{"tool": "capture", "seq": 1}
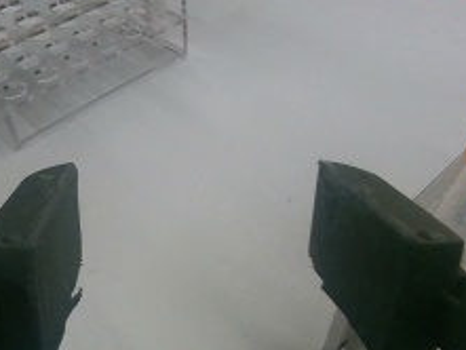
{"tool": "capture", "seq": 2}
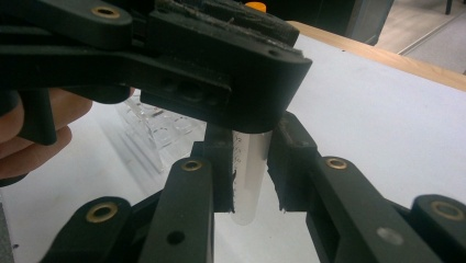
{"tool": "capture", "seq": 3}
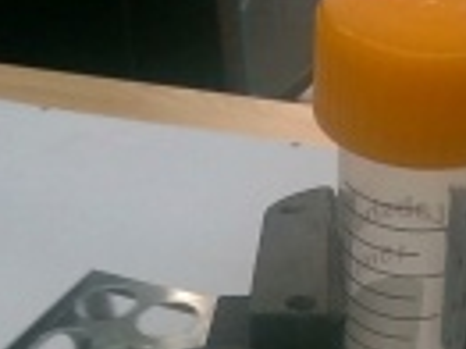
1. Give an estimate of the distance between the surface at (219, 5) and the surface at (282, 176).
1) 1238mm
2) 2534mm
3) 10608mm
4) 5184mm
1) 1238mm
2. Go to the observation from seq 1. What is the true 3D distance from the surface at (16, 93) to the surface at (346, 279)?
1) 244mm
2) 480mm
1) 244mm
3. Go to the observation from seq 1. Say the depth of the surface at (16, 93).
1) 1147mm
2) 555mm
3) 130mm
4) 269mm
4) 269mm
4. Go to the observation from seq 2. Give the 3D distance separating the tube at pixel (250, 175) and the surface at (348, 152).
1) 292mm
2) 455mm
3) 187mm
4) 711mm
3) 187mm
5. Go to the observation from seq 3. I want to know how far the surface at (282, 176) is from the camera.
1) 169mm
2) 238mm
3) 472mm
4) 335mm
3) 472mm
